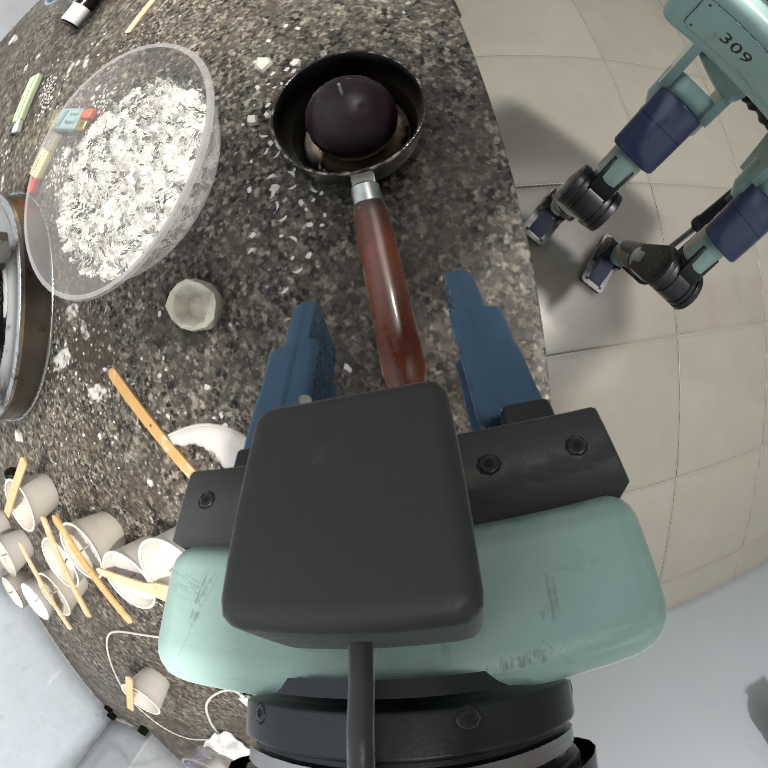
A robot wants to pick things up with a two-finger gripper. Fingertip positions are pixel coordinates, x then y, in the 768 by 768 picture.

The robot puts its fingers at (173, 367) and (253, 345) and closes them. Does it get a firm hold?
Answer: No

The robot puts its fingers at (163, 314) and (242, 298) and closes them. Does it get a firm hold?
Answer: Yes

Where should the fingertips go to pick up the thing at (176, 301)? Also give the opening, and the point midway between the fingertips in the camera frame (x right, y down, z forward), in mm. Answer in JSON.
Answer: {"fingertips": [[197, 346], [203, 263]], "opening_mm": 53, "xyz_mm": [-117, -50, 217]}

